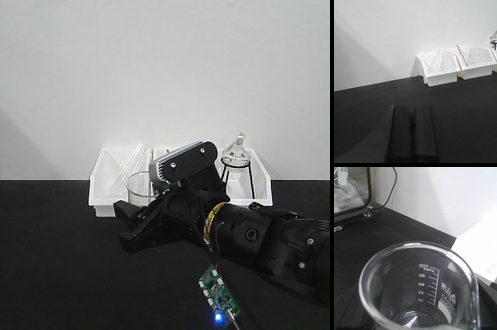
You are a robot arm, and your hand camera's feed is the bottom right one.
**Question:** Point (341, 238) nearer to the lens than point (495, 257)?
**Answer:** No

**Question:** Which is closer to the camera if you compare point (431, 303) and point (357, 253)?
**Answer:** Point (431, 303)

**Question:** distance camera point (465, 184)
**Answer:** 26.3 in

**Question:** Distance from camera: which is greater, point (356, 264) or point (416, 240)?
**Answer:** Point (416, 240)

